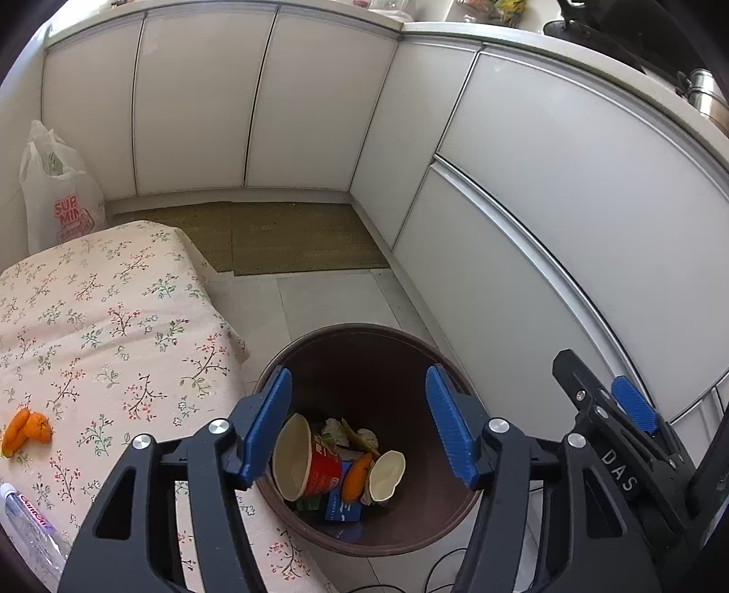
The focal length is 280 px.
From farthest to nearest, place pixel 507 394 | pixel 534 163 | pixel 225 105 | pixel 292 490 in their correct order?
pixel 225 105, pixel 507 394, pixel 534 163, pixel 292 490

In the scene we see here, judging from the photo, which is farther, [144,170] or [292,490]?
[144,170]

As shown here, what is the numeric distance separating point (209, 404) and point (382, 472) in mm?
264

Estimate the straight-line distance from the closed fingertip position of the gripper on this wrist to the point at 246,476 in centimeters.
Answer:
7.8

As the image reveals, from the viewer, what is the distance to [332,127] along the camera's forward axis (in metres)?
0.814

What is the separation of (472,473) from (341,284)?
0.749m

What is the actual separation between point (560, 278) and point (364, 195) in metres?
0.731

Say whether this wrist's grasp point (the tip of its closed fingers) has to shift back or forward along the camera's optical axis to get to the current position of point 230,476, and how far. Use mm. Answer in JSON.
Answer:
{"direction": "back", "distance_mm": 72}

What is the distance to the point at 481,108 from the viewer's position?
0.443 m

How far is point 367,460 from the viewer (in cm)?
38.9

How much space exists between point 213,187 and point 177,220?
0.170 meters

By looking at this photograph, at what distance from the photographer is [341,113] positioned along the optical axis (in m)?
0.780

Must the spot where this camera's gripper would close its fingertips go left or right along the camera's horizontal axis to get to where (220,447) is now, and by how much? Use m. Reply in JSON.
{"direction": "left", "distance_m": 0.039}

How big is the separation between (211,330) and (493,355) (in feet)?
1.632

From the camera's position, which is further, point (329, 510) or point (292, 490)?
point (329, 510)

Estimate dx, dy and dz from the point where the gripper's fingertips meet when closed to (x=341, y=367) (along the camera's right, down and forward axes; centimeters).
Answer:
(-2.3, 5.3, 23.3)

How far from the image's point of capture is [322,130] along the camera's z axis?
81.1cm

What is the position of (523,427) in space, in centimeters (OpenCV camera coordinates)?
(31.7, 24.3, 43.5)

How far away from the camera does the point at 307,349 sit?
300mm

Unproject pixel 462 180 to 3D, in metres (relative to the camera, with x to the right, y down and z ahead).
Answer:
(0.223, -0.261, 0.537)

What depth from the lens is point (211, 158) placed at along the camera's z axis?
73.6 cm

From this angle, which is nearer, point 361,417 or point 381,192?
point 361,417

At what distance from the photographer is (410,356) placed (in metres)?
0.347

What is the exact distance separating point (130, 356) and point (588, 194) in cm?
65.6

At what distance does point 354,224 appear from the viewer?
3.413 feet

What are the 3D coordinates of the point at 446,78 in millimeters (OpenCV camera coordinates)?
(214, -545, 500)

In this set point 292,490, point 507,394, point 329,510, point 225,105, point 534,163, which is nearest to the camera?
point 292,490
